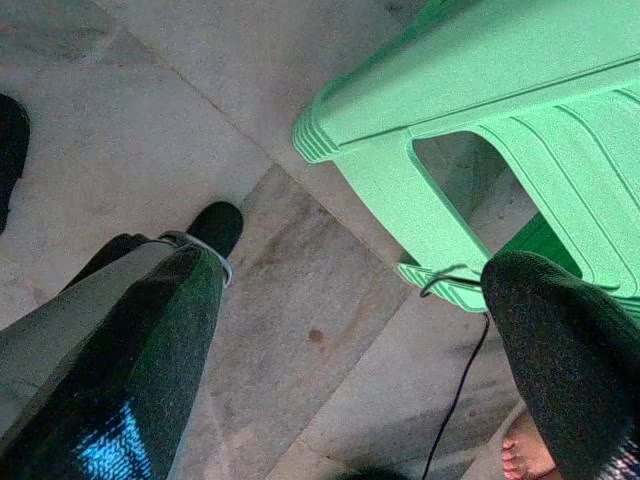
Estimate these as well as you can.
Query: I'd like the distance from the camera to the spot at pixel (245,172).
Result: about 61.6 centimeters
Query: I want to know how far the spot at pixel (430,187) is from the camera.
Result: about 37.4 centimeters
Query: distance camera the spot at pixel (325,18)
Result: about 60.7 centimeters
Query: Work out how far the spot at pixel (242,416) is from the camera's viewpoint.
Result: about 70.7 centimeters
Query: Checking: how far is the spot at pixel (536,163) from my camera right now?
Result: about 25.3 centimeters
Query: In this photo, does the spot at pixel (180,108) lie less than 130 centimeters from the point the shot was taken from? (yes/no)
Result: yes
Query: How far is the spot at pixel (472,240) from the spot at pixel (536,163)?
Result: about 14.9 centimeters
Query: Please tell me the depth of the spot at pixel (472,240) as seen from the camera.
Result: about 39.3 centimeters
